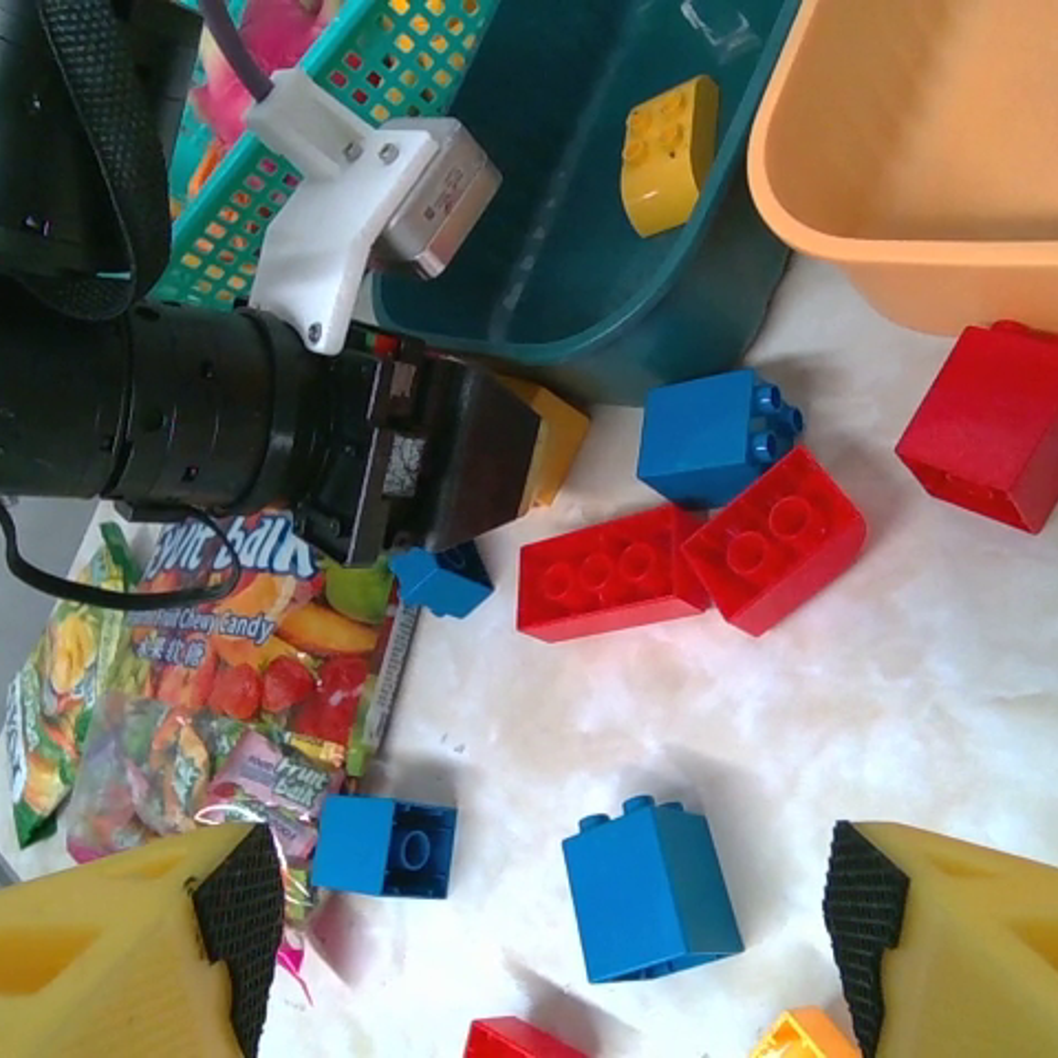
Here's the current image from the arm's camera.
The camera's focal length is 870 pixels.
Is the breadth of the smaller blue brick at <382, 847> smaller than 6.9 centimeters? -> yes
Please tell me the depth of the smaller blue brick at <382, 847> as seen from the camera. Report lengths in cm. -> 29.2 centimeters
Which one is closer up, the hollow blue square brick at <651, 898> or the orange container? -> the hollow blue square brick
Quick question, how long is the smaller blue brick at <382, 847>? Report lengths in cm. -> 4.7 centimeters
